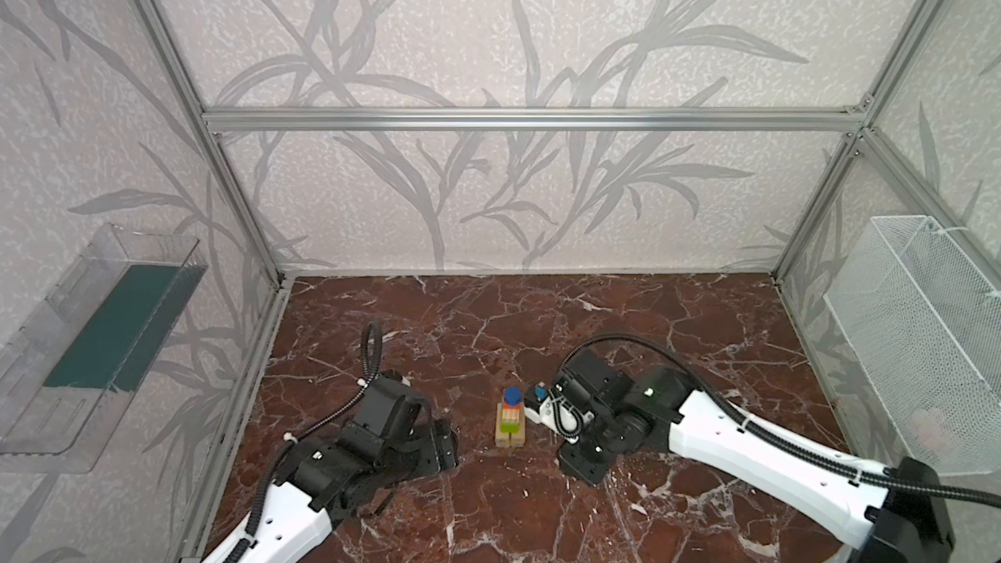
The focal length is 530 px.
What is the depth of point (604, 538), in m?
0.861
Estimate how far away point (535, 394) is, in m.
0.721
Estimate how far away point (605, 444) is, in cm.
65.1
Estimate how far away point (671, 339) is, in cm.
112.3
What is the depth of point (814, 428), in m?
0.993
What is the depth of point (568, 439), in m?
0.699
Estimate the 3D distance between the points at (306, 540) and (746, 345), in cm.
93.8
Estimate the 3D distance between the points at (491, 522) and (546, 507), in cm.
9.7
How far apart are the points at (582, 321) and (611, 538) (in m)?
0.462
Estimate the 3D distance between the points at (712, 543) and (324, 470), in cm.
64.7
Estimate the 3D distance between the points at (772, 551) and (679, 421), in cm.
48.9
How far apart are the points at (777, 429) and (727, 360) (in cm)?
62.7
